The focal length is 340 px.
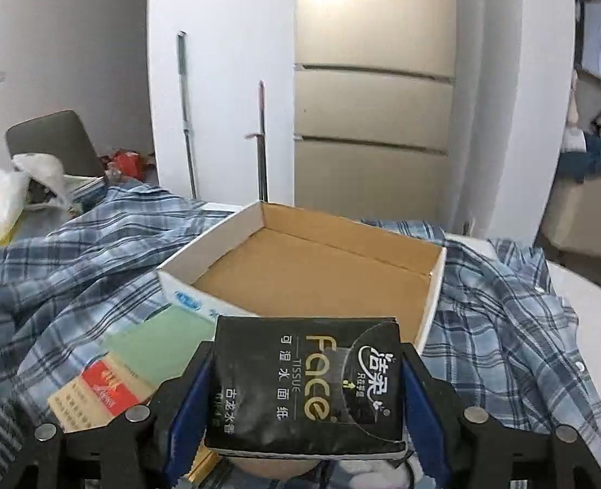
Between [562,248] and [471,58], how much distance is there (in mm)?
971

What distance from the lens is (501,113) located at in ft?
3.546

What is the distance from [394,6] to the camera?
32.71 inches

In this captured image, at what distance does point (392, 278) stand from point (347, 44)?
883mm

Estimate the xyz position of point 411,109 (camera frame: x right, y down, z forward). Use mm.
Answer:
(360, -443, 990)

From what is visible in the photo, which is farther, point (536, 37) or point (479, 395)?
point (536, 37)

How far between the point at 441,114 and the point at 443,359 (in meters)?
0.949

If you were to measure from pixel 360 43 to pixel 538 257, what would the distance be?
34.12 inches

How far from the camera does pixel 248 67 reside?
4.883 feet

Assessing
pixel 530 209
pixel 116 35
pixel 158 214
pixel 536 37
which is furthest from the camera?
pixel 116 35

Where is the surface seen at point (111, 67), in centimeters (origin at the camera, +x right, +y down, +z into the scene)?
(-179.1, -170.7, 249.6)

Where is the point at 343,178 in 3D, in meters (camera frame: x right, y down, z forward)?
(0.150, -0.231, 1.155)

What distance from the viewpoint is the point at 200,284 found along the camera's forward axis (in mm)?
343

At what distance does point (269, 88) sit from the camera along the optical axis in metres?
1.527

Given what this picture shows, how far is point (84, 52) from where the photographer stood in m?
2.145

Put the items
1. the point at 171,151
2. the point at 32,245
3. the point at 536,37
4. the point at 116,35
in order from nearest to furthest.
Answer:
the point at 32,245
the point at 536,37
the point at 171,151
the point at 116,35

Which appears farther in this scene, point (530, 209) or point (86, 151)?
point (530, 209)

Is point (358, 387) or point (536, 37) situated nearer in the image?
point (358, 387)

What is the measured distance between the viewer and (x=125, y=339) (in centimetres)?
22.8

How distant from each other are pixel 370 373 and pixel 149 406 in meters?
0.066

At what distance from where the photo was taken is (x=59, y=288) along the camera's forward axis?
292mm

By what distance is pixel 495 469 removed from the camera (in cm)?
4.9

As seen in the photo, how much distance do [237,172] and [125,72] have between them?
213.4 cm
